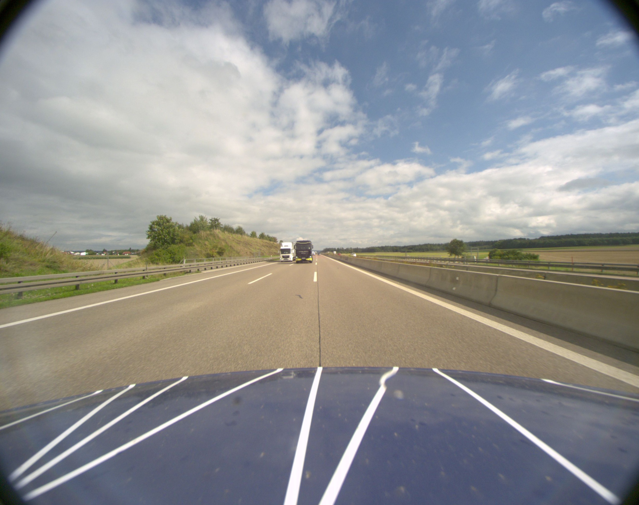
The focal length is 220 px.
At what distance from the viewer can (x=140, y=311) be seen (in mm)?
7084

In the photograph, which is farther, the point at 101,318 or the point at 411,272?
the point at 411,272

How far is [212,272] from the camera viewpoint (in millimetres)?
21921

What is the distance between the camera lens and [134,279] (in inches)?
527

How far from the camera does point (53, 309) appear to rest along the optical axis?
7.86 m

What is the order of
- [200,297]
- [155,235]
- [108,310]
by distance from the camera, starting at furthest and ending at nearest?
[155,235] > [200,297] > [108,310]

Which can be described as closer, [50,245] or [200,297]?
[200,297]

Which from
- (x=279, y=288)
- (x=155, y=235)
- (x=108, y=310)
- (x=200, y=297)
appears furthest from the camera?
(x=155, y=235)

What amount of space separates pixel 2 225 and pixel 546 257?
107 m

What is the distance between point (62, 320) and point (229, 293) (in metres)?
4.89

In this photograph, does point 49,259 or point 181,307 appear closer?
point 181,307

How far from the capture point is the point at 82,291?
1093 cm

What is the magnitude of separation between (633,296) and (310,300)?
7.79m

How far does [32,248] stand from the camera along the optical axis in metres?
14.0

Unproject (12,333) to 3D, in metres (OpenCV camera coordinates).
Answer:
(-7.31, 1.86, 5.33)

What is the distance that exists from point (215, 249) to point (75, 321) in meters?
43.6

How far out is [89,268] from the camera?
1569 centimetres

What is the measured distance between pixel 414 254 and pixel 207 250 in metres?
47.9

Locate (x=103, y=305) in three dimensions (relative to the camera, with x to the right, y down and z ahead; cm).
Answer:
(-802, 184, 829)

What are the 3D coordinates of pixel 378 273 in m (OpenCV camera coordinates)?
(4.18, 1.33, 16.41)

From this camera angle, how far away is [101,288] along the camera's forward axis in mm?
11436

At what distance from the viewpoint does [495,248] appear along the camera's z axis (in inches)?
2992

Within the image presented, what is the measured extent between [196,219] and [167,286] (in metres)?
57.2
